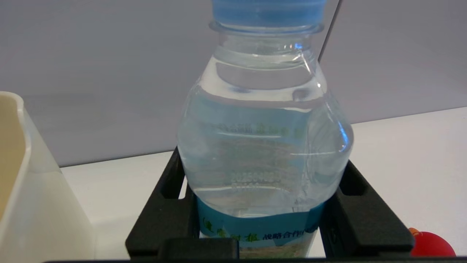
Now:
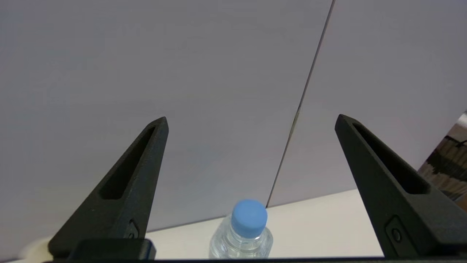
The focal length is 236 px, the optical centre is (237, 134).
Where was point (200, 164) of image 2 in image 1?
[177, 26]
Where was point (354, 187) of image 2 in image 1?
[411, 114]
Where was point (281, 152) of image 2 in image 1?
[325, 19]
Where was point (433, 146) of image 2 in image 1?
out of view
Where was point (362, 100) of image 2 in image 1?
out of view
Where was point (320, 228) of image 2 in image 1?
[370, 163]
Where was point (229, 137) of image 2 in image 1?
out of view
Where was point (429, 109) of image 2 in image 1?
out of view
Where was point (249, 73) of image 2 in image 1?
out of view
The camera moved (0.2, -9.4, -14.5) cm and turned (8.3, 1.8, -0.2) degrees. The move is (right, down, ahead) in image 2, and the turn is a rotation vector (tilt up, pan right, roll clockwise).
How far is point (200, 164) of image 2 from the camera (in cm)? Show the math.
In image 1: (177, 26)
Lens distortion: small
With the camera's turn undone = (177, 26) rotated by (-8.3, -1.8, 0.2) degrees = (173, 64)
Parallax in y = 64 − 164 = -100 px
Pixels from centre = 64 − 134 = -70 px
Depth = (focal length × move down − pixels from centre × move ahead) / parallax = (236 × (-9.4) − (-70) × (-14.5)) / (-100) = (-2218.4 − 1015) / (-100) = -3233.4 / (-100) = 32.3 cm
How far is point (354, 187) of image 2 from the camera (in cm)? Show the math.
In image 1: (411, 114)
Lens distortion: small
With the camera's turn undone = (411, 114) rotated by (-8.3, -1.8, 0.2) degrees = (400, 149)
Parallax in x = 400 − 354 = 46 px
Pixels from centre = 400 − 237 = 163 px
Depth = (focal length × move right − pixels from centre × move ahead) / parallax = (236 × 0.2 − 163 × (-14.5)) / 46 = (47.2 − (-2363.5)) / 46 = 2410.7 / 46 = 52.4 cm
